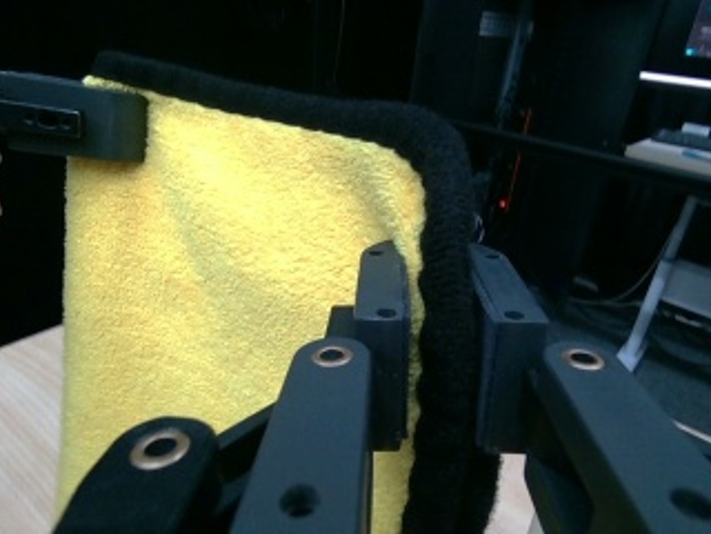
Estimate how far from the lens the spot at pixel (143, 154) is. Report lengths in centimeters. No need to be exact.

Estimated at 17 cm.

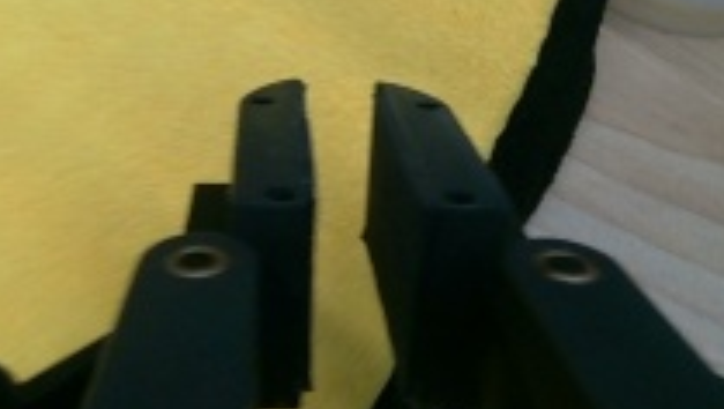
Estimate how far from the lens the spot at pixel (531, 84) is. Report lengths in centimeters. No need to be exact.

Estimated at 16 cm.

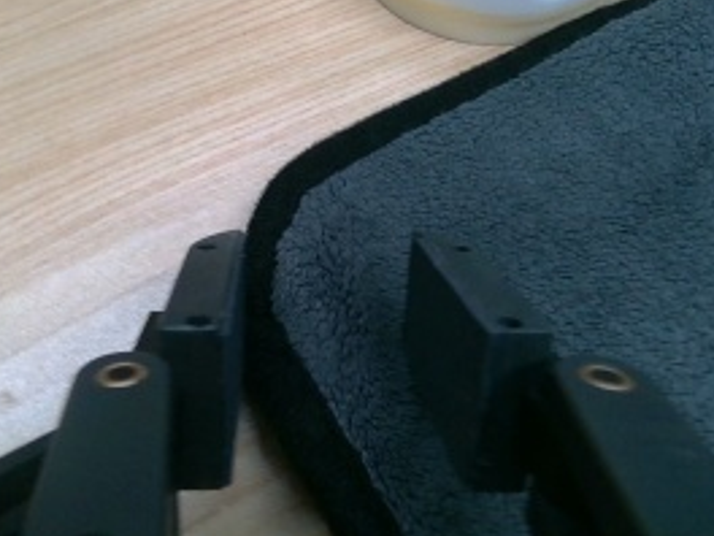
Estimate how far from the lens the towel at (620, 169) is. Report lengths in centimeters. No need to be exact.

Estimated at 14 cm.

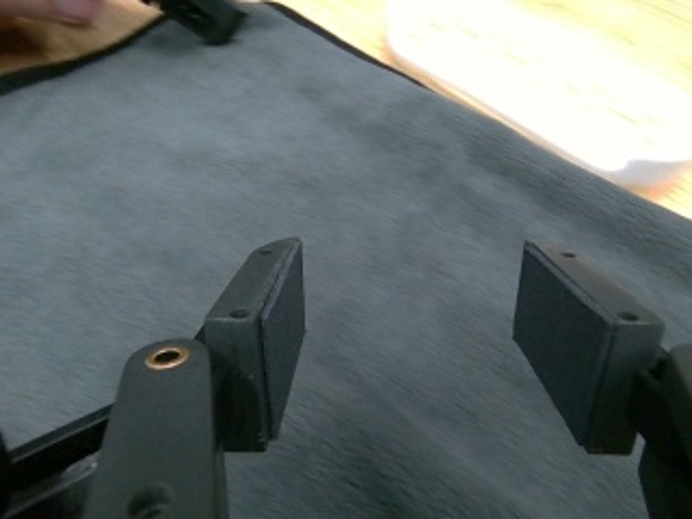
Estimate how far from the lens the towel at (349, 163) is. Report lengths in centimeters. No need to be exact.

Estimated at 21 cm.

